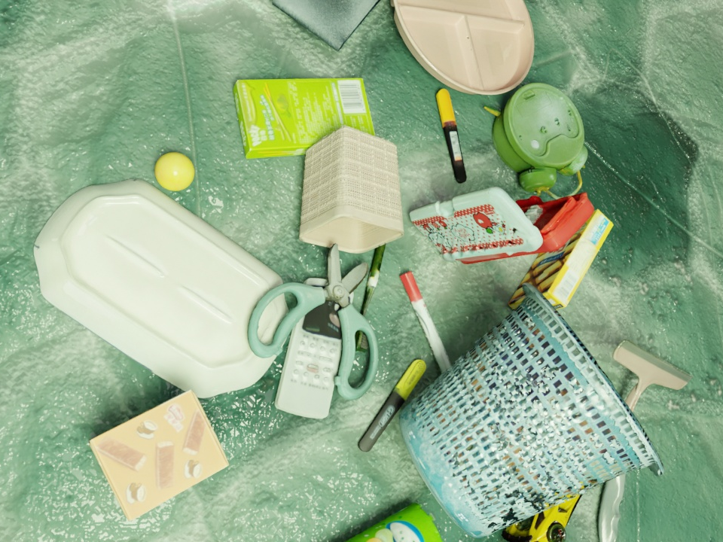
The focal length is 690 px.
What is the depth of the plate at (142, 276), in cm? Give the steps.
Opposite edges: (52, 215), (272, 364)
Actual size ≈ 26.8 cm
Size in the image = √((272 - 52)² + (364 - 215)²) = 266 px
Depth = focal length × actual size / size in the image = 690 × 26.8 / 266 = 69.5 cm
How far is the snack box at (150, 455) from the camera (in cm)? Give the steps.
Opposite edges: (108, 481), (212, 427)
Actual size ≈ 10.7 cm
Size in the image = √((212 - 108)² + (481 - 427)²) = 117 px
Depth = focal length × actual size / size in the image = 690 × 10.7 / 117 = 63.1 cm
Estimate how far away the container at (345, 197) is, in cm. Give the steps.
Opposite edges: (350, 127), (350, 252)
Actual size ≈ 13.8 cm
Size in the image = 252 - 127 = 125 px
Depth = focal length × actual size / size in the image = 690 × 13.8 / 125 = 76.2 cm
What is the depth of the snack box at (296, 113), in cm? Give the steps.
Opposite edges: (237, 119), (369, 109)
Actual size ≈ 15.3 cm
Size in the image = √((369 - 237)² + (119 - 109)²) = 132 px
Depth = focal length × actual size / size in the image = 690 × 15.3 / 132 = 80.0 cm
